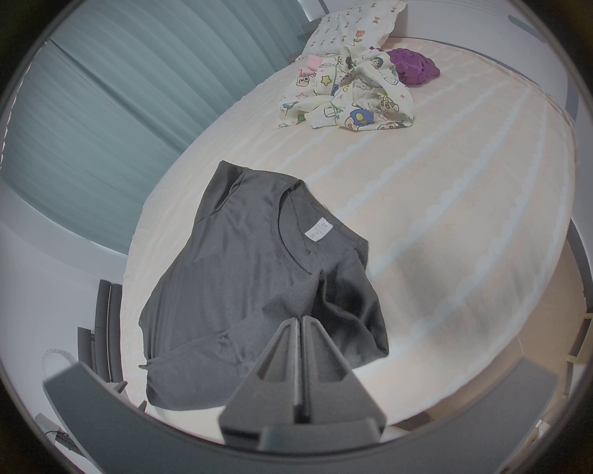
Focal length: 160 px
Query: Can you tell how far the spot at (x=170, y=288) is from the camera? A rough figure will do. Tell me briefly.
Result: In camera coordinates, the spot at (x=170, y=288) has a depth of 31 centimetres.
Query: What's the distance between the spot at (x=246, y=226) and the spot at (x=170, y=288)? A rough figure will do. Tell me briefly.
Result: Taking depth into account, the spot at (x=246, y=226) and the spot at (x=170, y=288) are 26 centimetres apart.
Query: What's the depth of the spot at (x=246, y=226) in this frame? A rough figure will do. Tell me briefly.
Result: The distance from the camera to the spot at (x=246, y=226) is 25 centimetres.
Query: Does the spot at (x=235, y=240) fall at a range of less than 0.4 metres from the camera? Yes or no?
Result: Yes
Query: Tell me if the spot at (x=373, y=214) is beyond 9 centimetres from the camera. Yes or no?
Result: Yes
